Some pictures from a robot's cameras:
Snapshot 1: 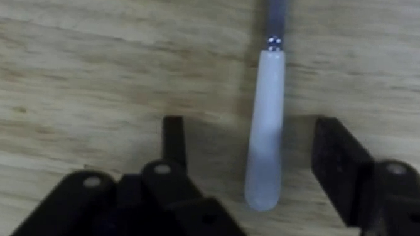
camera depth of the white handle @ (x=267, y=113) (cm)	16.5
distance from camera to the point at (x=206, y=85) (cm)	16.6
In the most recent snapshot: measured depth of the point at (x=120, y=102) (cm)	16.7
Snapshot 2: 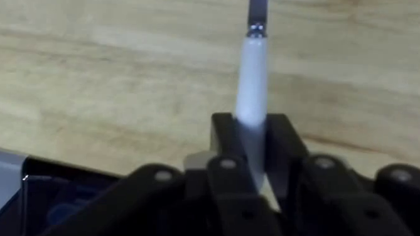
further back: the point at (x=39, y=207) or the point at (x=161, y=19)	point at (x=39, y=207)
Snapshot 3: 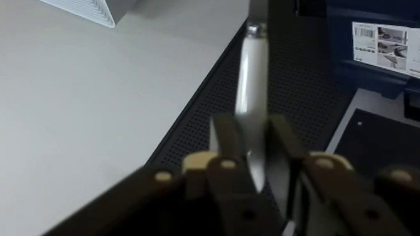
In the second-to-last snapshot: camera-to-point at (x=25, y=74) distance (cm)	37.2
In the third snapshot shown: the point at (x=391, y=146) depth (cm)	79.0
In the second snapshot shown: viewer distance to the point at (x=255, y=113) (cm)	16.0
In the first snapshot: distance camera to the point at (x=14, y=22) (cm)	15.4
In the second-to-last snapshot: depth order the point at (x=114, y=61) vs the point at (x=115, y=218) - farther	point at (x=114, y=61)
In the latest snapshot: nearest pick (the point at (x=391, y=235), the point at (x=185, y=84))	point at (x=391, y=235)
